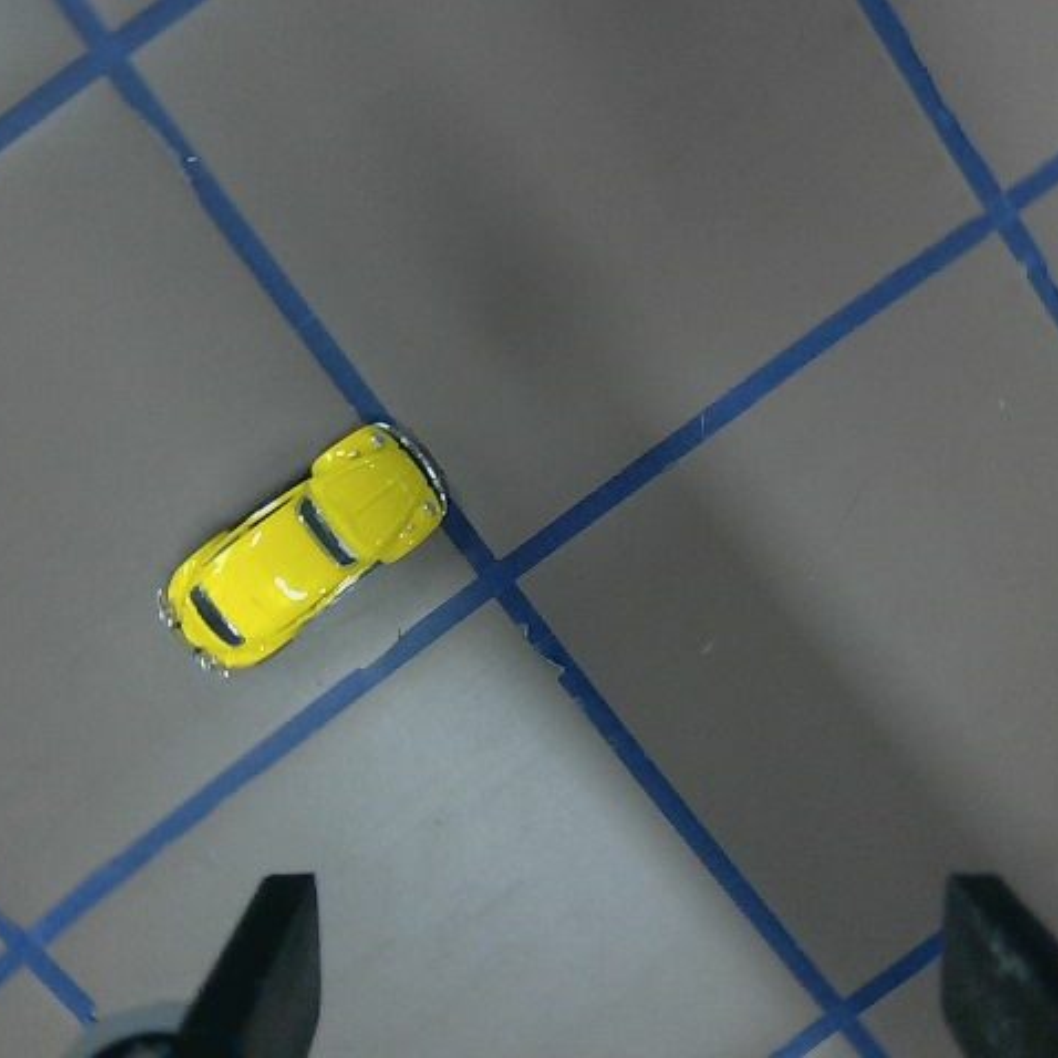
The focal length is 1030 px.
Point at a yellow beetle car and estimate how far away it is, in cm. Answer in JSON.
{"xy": [372, 499], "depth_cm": 34.9}
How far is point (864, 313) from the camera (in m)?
0.35
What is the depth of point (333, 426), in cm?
34.8
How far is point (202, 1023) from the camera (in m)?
0.11
